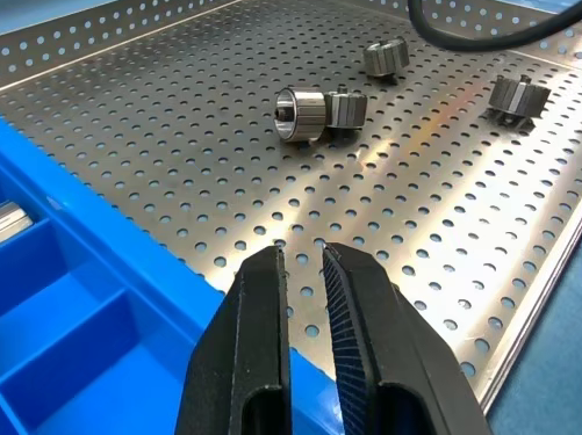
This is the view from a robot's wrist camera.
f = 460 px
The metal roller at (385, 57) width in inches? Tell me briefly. Width-wise, the metal roller at (385, 57) comes in at 1.3 inches.
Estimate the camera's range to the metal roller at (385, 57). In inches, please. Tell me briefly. The distance between the lens and the metal roller at (385, 57) is 14.0 inches.
